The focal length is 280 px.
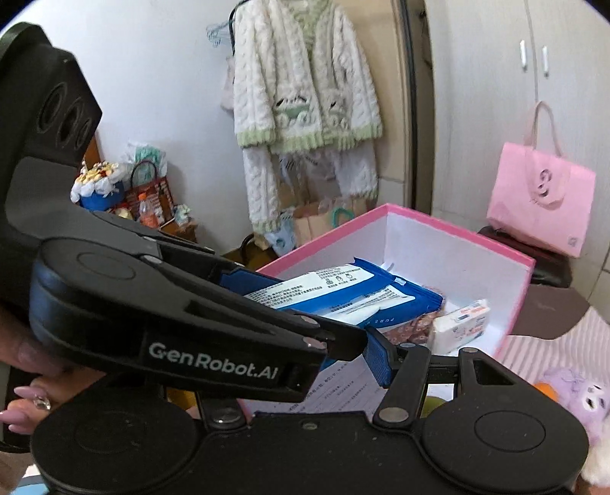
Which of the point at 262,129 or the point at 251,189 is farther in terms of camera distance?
the point at 251,189

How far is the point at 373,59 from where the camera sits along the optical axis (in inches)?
35.14

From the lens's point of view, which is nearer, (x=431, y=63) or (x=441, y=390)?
(x=441, y=390)

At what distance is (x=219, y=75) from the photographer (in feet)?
3.77

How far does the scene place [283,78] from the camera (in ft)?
2.53

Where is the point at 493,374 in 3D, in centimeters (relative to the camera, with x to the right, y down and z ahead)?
(5.8, 3.3, 7.2)

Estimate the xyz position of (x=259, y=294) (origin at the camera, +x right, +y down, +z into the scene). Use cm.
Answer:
(-3.0, 1.5, 17.0)

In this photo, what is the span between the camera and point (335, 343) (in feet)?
0.41

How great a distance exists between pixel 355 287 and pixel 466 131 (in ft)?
2.84

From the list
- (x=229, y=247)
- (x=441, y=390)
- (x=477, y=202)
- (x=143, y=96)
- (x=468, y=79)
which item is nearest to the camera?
(x=441, y=390)

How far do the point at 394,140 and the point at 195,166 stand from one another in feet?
3.17

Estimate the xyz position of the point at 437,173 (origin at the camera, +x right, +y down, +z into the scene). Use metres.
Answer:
(0.455, -0.340, 0.893)

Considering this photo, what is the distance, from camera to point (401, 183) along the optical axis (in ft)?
3.75

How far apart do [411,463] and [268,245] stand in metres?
1.50

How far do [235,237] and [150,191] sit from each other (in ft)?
2.08

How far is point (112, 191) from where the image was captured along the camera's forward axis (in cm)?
92.2

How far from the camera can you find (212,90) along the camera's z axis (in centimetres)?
116.9

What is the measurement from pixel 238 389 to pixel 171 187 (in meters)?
1.45

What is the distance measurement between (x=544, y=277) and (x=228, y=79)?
5.022ft

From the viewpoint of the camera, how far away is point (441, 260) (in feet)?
1.08

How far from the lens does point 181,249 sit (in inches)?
5.46

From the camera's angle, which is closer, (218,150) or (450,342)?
(450,342)

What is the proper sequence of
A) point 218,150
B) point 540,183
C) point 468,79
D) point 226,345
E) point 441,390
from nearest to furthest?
point 226,345, point 441,390, point 540,183, point 468,79, point 218,150
